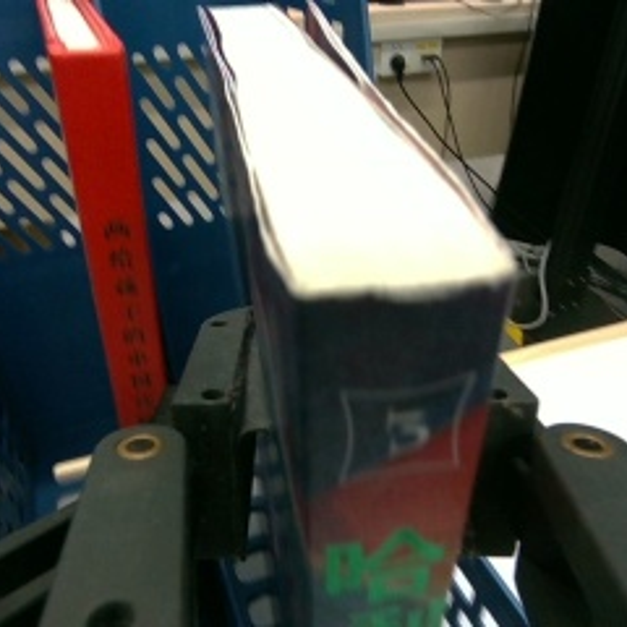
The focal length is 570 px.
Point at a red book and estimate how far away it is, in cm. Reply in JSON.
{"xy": [84, 45], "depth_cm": 8.8}
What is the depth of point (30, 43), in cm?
23.2
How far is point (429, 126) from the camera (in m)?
1.551
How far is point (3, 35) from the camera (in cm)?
22.8
